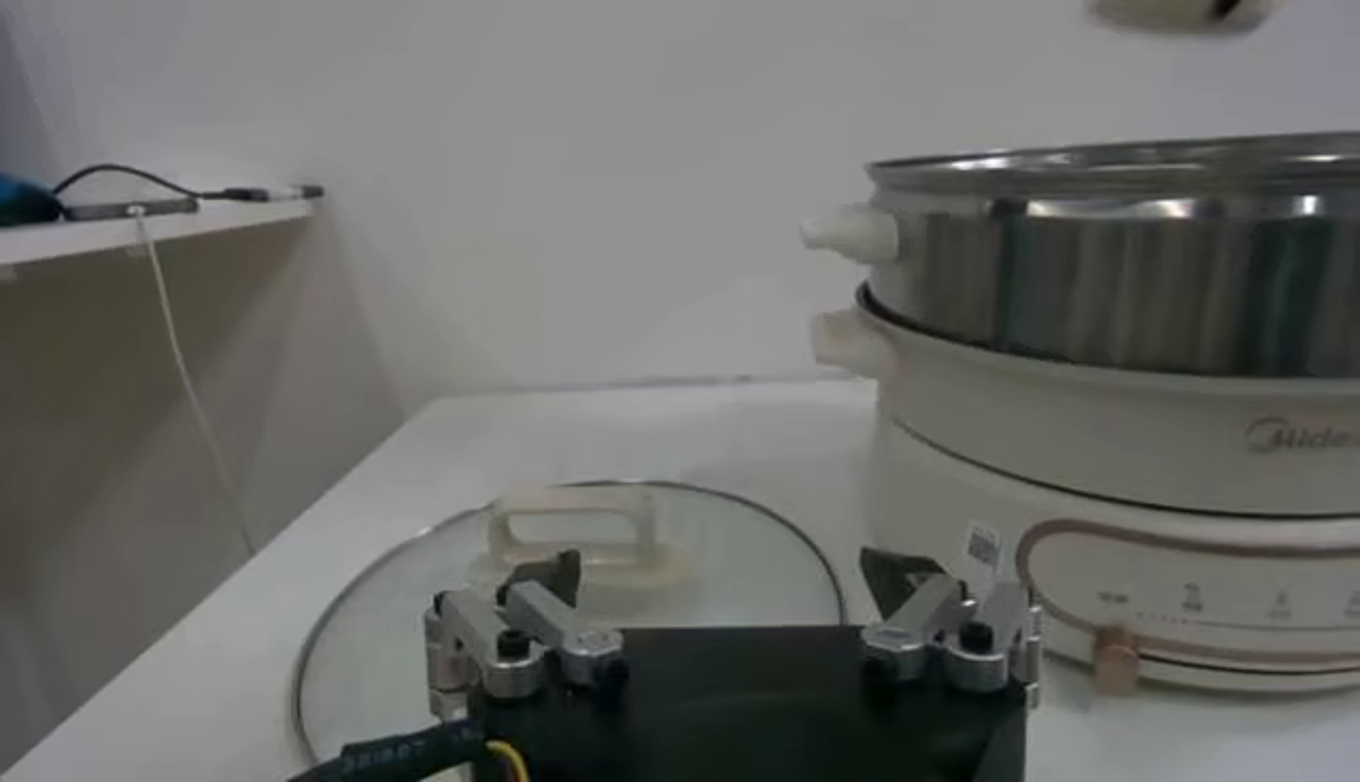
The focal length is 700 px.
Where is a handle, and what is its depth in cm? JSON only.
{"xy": [559, 500], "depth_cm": 36.8}
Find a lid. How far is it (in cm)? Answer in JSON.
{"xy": [715, 555], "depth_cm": 43.0}
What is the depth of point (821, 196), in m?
0.667
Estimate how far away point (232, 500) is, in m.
0.820
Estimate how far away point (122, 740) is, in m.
0.318
